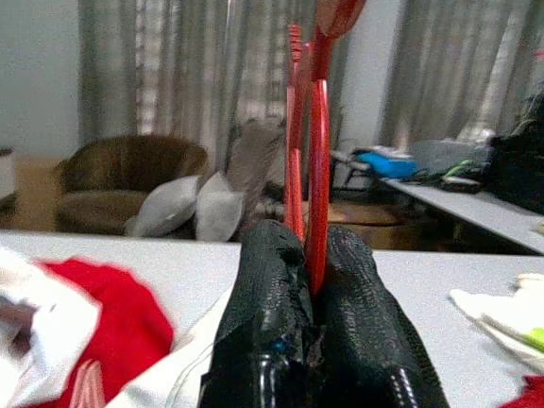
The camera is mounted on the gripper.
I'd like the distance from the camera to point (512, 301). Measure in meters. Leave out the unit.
0.563
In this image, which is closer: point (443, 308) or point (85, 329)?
point (85, 329)
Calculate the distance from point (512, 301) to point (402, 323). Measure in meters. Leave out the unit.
0.614
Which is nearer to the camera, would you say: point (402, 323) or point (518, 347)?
point (402, 323)
